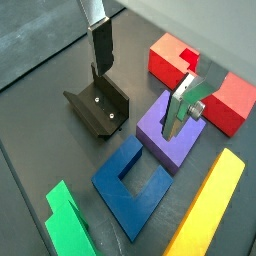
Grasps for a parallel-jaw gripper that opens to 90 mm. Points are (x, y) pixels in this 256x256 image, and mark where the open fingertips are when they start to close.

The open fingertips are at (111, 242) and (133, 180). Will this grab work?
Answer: Yes

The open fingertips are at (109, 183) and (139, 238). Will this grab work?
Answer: No

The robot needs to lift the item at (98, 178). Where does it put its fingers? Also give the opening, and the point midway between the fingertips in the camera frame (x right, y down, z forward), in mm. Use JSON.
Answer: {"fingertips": [[105, 219], [130, 187]], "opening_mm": 58, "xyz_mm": [-12, 97, 269]}

